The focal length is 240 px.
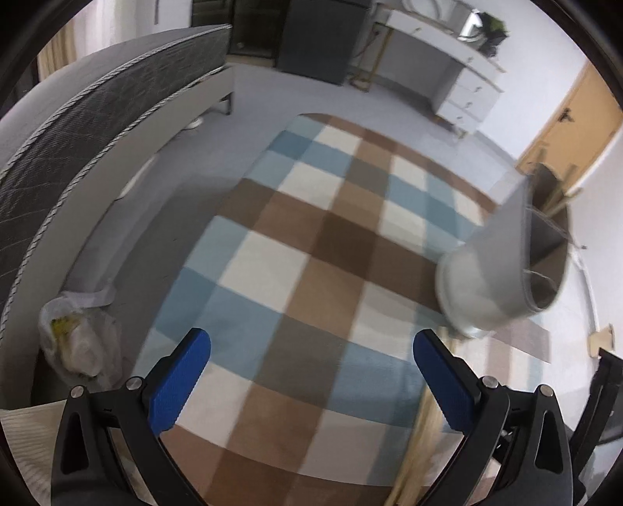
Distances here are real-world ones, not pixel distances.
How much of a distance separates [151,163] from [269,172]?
0.697 m

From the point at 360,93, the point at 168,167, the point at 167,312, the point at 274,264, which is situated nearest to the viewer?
the point at 167,312

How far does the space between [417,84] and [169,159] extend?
199.4 cm

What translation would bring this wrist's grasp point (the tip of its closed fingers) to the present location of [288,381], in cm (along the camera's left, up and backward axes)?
(1.7, -5.7, -4.5)

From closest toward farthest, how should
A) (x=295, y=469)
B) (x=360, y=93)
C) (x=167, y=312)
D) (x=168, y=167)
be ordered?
(x=295, y=469)
(x=167, y=312)
(x=168, y=167)
(x=360, y=93)

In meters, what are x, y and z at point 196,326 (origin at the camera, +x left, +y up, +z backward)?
(0.095, -0.050, -0.178)

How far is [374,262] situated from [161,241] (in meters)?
0.566

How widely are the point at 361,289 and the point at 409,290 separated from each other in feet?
0.190

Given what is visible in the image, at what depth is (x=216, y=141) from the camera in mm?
772

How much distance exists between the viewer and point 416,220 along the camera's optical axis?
29.1 centimetres

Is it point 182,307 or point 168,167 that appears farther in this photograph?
point 168,167

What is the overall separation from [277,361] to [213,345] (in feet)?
0.176

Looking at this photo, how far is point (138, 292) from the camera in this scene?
485 millimetres

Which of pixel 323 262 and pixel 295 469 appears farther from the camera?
pixel 323 262

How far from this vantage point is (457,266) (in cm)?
21.1

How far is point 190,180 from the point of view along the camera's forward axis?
2.179 ft

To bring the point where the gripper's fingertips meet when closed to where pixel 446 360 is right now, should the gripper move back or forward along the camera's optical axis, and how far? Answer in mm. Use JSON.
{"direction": "back", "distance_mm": 52}

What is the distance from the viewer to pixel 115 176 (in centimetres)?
42.0

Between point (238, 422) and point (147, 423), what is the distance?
13.0cm

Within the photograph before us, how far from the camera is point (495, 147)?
1.610 meters

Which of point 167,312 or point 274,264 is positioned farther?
point 274,264

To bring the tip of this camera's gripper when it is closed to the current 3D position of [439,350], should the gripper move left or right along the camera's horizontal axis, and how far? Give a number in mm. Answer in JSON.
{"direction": "right", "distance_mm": 54}

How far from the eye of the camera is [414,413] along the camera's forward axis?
179mm

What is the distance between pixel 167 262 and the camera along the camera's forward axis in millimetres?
537

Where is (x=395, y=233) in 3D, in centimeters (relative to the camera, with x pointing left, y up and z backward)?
(-10.0, 3.8, -27.0)

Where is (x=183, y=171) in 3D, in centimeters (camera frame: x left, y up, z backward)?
(42.5, 31.6, -67.6)

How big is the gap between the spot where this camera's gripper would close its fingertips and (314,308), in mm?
78
